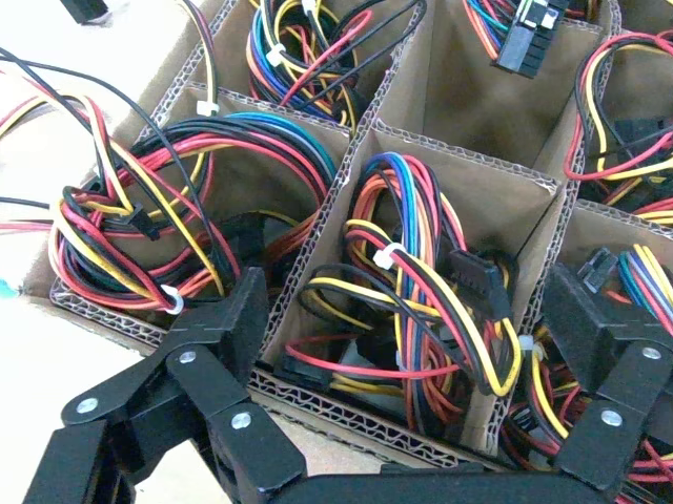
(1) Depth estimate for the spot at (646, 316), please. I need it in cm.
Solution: 11.7 cm
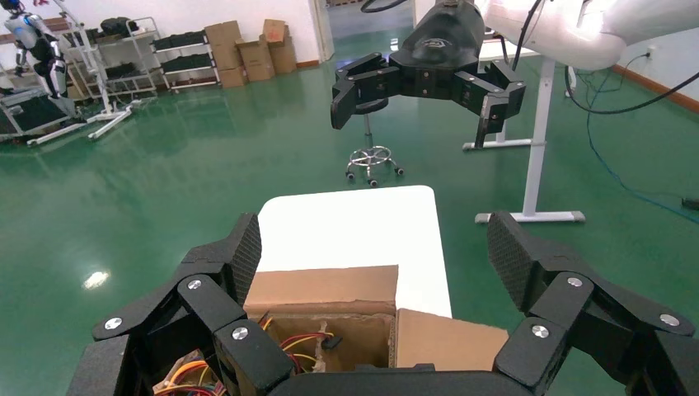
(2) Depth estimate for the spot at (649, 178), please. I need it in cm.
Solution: 199.1 cm
